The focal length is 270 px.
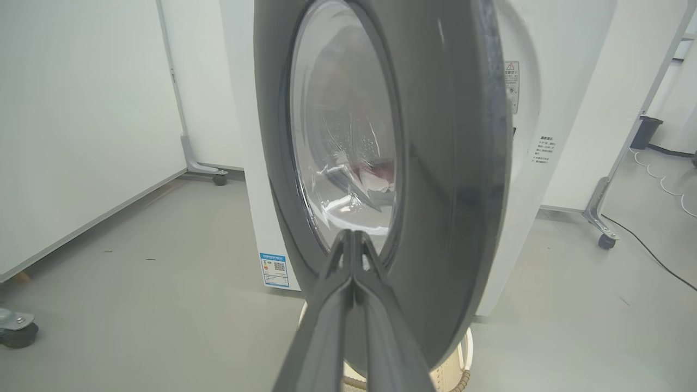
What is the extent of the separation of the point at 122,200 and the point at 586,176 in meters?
1.608

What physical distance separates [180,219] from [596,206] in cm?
152.0

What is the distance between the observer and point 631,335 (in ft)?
1.925

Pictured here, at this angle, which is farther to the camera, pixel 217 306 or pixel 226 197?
pixel 226 197

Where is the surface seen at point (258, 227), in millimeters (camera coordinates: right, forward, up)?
(-185, 560, -73)

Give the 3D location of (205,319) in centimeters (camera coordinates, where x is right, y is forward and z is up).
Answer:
(-30.8, 57.7, -27.7)

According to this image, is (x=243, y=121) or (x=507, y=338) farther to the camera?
(x=507, y=338)

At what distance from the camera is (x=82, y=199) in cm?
74.0

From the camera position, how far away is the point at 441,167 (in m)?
0.108

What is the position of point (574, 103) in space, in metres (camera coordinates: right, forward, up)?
(0.326, 0.371, 0.128)

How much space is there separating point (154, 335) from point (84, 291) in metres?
0.265

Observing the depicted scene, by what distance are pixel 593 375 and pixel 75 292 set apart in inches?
45.61

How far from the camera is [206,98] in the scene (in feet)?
3.297

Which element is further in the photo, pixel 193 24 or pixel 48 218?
pixel 193 24

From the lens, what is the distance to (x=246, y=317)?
1.923 feet

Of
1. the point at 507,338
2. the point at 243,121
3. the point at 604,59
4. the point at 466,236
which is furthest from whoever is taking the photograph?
the point at 604,59

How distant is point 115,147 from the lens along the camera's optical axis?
2.658 ft

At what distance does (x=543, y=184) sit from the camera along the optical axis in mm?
433

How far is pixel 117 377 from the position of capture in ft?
1.491

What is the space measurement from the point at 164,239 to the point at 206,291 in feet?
0.969

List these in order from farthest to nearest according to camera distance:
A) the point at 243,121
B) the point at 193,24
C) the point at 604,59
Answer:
the point at 193,24 > the point at 604,59 > the point at 243,121

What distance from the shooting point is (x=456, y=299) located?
0.121 metres

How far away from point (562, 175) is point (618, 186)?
0.826 metres
